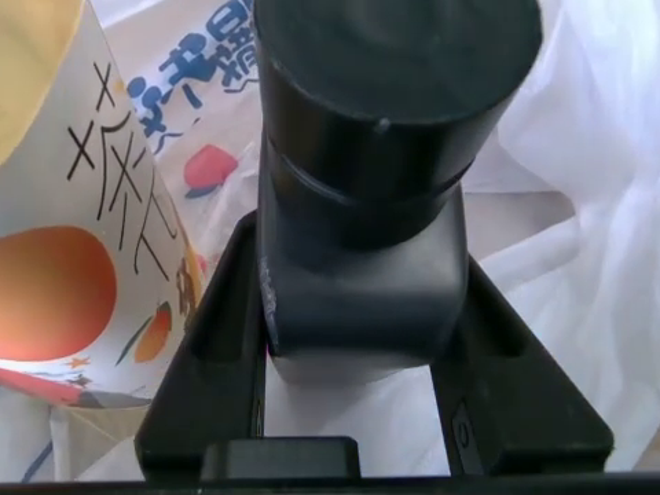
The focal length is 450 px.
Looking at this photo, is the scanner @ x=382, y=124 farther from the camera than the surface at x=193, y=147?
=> no
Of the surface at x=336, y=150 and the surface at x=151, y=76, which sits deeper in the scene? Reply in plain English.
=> the surface at x=151, y=76
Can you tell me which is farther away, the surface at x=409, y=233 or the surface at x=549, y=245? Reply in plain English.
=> The surface at x=549, y=245, by depth.
